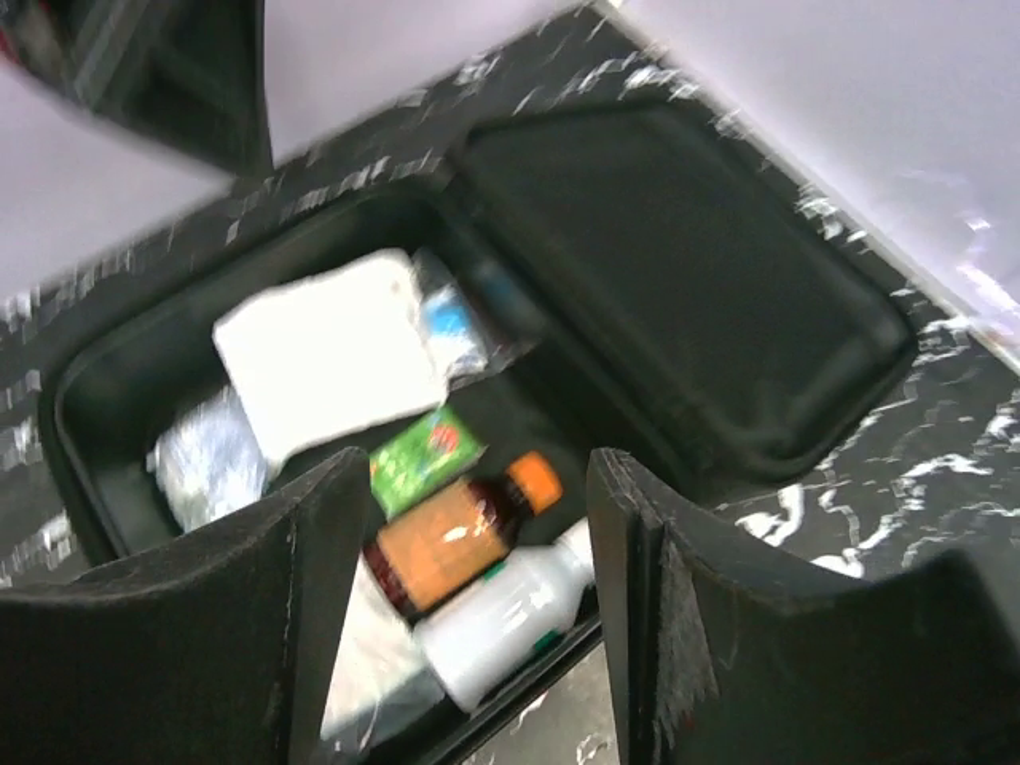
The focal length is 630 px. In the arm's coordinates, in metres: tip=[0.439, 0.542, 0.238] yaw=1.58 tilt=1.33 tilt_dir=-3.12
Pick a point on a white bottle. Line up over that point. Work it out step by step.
White bottle: at (526, 601)
Going straight down, the gripper lands at: (499, 573)
Error right in the image ≈ 0.013 m
Error up in the image ≈ -0.013 m
Image right, in the arm's axes = (cos(yaw), sin(yaw)) = (cos(1.58), sin(1.58)) = (-0.009, 1.000)
Image up, in the arm's axes = (-sin(yaw), cos(yaw)) = (-1.000, -0.009)
Move = error right × image right + error up × image up = 0.013 × (-0.009, 1.000) + (-0.013) × (-1.000, -0.009) = (0.013, 0.013) m
Target = tip + move = (0.439, 0.542) + (0.013, 0.013) = (0.452, 0.555) m
Distance to move = √(0.013² + 0.013²) = 0.018 m
Lined up to begin with (within 0.02 m)? 0.018 < 0.02, so yes
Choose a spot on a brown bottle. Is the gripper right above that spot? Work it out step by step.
Brown bottle: at (462, 529)
Going straight down, the gripper lands at: (499, 573)
Error right in the image ≈ -0.017 m
Error up in the image ≈ 0.020 m
Image right, in the arm's axes = (cos(yaw), sin(yaw)) = (cos(1.58), sin(1.58)) = (-0.009, 1.000)
Image up, in the arm's axes = (-sin(yaw), cos(yaw)) = (-1.000, -0.009)
Move = error right × image right + error up × image up = -0.017 × (-0.009, 1.000) + 0.020 × (-1.000, -0.009) = (-0.020, -0.017) m
Target = tip + move = (0.439, 0.542) + (-0.020, -0.017) = (0.419, 0.525) m
Distance to move = √((-0.020)² + (-0.017)²) = 0.026 m
Lined up (within 0.02 m)? 0.026 ≥ 0.02, so no
